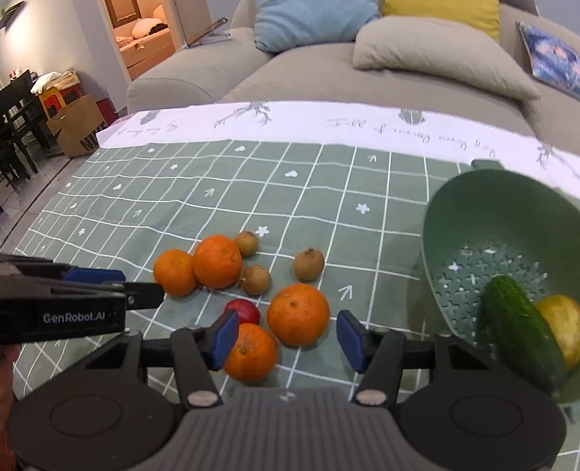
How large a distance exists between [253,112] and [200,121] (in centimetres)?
10.9

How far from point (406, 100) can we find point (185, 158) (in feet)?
1.332

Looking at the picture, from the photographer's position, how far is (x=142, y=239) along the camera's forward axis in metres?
0.314

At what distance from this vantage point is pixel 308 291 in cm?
20.6

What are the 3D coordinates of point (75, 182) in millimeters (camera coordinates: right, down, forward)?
(-443, -116, 465)

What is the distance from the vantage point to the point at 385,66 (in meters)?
0.537

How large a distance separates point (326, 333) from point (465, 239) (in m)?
0.157

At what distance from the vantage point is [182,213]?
334 mm

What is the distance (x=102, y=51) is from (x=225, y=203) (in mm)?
2162

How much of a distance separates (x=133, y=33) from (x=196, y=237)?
496.7cm

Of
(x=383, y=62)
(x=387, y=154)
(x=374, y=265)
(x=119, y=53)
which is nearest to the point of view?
(x=374, y=265)

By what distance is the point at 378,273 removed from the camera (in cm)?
24.3

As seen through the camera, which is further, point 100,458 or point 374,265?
point 374,265

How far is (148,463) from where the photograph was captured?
0.031 metres

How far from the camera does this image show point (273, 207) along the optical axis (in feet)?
1.035

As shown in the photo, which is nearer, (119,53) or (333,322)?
(333,322)

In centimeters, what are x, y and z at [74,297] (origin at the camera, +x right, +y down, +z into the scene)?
(-9.3, 2.6, 9.6)

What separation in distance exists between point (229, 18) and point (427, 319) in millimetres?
1580

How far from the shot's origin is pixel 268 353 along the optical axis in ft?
0.607

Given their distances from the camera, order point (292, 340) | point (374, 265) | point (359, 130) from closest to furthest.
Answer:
1. point (292, 340)
2. point (374, 265)
3. point (359, 130)

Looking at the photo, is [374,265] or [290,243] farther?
[290,243]

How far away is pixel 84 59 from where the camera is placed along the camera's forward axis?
1.401 metres

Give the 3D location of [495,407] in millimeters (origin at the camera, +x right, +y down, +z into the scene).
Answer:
(44, 36, 41)
